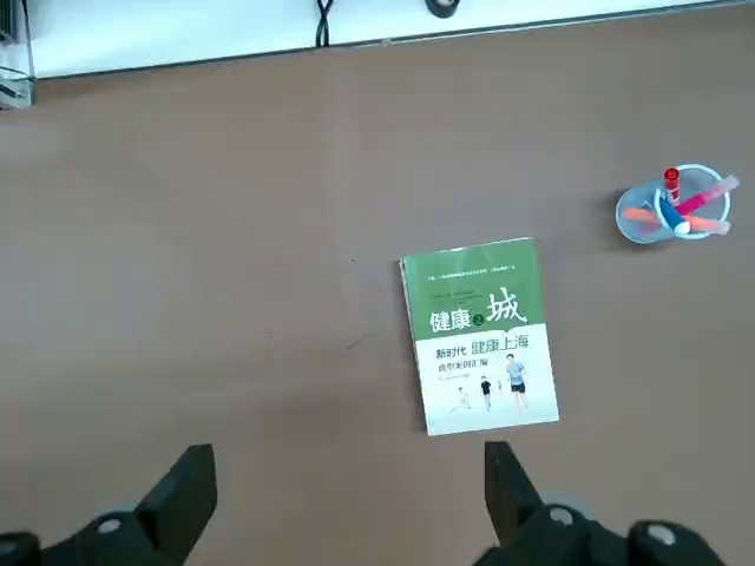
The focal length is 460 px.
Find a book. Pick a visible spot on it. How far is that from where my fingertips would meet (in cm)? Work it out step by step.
Where the fingertips would meet: pixel (354, 445), depth: about 15.6 cm
Book: pixel (473, 300), depth: about 59.8 cm
Ahead = object depth - fingertip depth = 59.8 - 15.6 = 44.2 cm
Right of the fingertips: about 13.2 cm
Down from the fingertips: about -3.5 cm
Distance = sqrt(ahead^2 + right^2 + down^2) = sqrt(44.2^2 + 13.2^2 + (-3.5)^2) = 46.3 cm
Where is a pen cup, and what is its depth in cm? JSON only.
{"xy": [696, 177], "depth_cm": 56.8}
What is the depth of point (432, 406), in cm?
60.0
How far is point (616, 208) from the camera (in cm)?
63.6
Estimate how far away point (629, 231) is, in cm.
62.7
